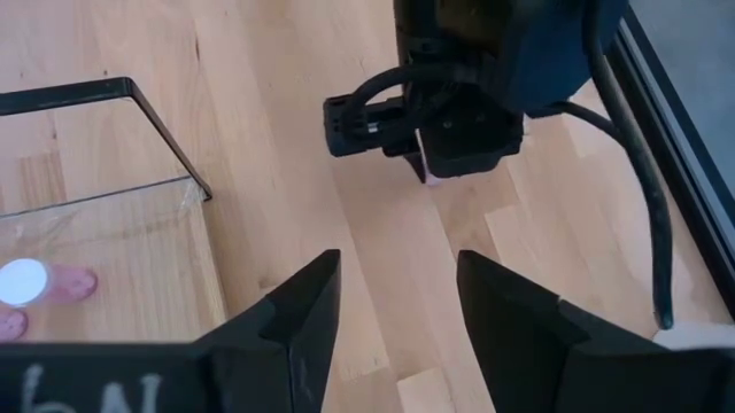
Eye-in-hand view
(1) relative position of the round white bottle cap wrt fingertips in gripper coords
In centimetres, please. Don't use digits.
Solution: Left by twenty-two centimetres / down by six centimetres / forward by ten centimetres
